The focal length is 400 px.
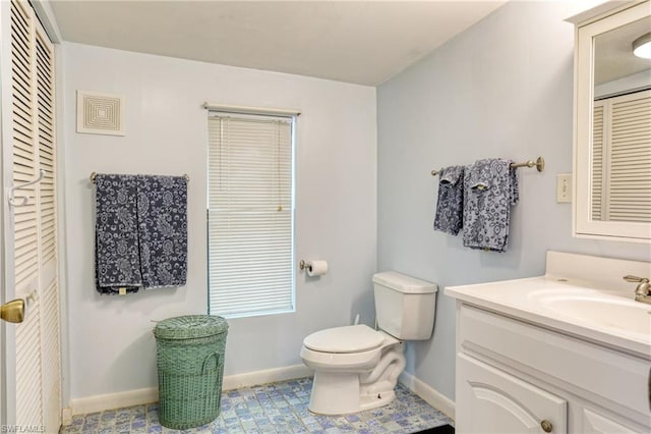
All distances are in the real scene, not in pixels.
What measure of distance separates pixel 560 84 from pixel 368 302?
6.31 ft

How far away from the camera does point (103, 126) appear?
90.8 inches

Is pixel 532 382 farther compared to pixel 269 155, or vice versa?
pixel 269 155

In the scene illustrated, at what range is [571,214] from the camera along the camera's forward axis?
1.60m

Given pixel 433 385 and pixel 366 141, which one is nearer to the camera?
pixel 433 385

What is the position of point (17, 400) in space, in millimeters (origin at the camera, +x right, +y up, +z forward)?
(-974, -581, 1267)

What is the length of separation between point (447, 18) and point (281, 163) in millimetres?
1356

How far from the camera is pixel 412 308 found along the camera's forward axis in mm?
2359

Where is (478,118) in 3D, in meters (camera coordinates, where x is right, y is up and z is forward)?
(0.79, 0.51, 2.06)

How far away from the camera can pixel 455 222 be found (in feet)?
6.87

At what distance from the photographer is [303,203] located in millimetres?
2803

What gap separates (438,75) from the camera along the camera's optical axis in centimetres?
234

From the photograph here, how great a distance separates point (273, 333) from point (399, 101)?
180 centimetres

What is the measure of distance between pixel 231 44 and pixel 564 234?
1940 millimetres

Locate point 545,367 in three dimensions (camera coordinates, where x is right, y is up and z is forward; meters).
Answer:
(0.62, -0.42, 1.12)

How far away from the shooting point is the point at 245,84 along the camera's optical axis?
104 inches

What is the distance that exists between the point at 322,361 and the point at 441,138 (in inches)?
56.4

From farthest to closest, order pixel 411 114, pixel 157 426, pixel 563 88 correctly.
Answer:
pixel 411 114 → pixel 157 426 → pixel 563 88

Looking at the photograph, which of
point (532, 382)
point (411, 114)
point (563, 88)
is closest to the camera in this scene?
point (532, 382)

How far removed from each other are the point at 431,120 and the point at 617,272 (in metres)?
1.32

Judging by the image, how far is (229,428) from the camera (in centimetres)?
217

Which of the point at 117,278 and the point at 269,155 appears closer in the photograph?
the point at 117,278

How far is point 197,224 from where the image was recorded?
254cm
